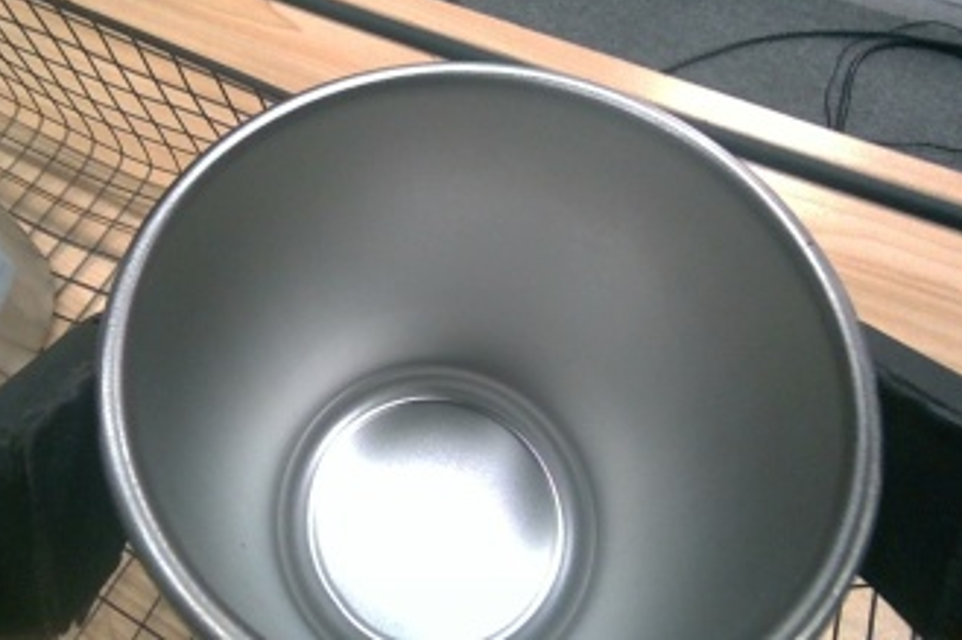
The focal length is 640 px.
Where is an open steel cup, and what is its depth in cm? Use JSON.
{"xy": [489, 363], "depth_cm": 11.1}
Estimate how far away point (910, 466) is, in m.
0.067
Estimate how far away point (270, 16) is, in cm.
28.4
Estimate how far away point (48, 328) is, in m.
0.203
